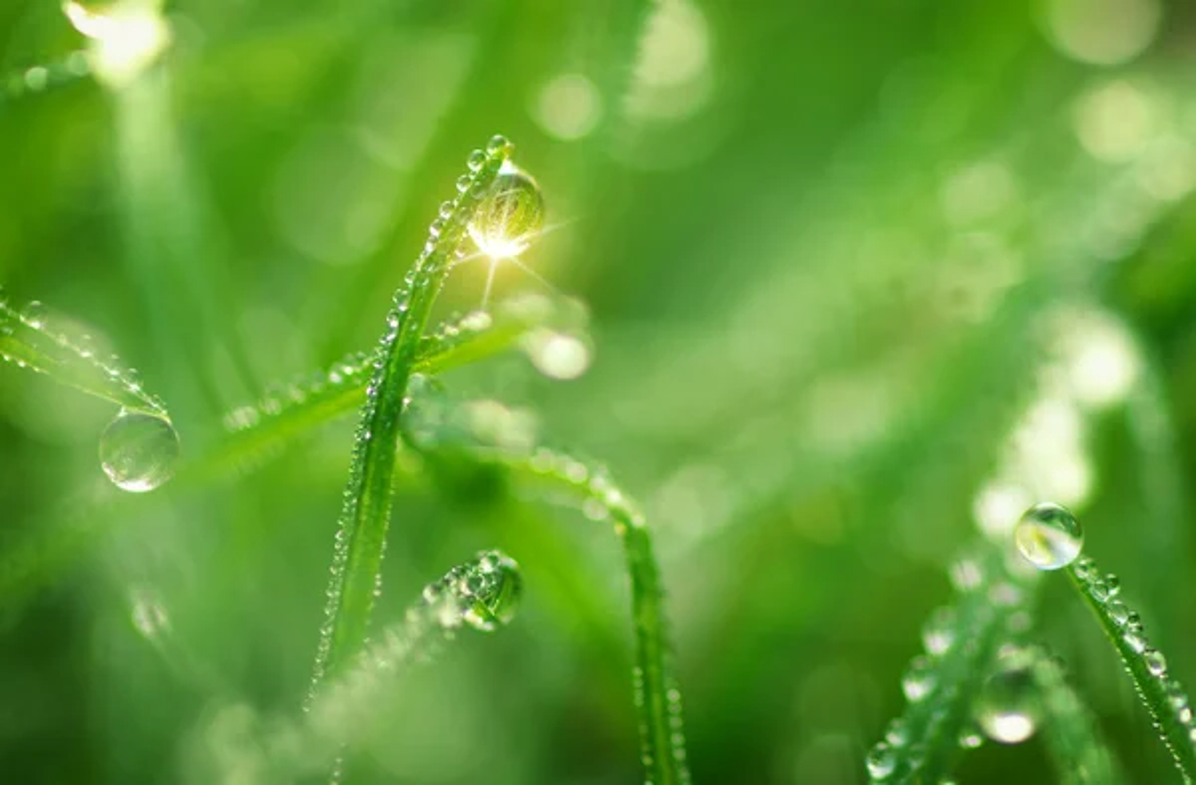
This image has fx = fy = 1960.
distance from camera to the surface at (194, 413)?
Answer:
3.6 inches
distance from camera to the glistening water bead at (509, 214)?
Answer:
2.8 inches
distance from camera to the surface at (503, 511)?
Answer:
3.4 inches
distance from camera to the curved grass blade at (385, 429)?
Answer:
2.7 inches
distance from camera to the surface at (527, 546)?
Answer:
3.5 inches
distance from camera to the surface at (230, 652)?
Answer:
3.5 inches
